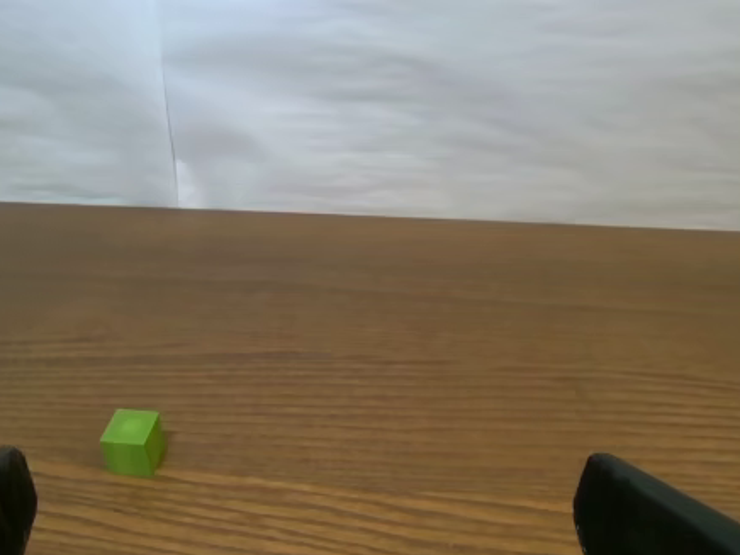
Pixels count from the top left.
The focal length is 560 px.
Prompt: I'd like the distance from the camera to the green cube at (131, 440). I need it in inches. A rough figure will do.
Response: 12 inches.

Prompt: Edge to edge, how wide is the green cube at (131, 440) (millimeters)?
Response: 35 millimeters.

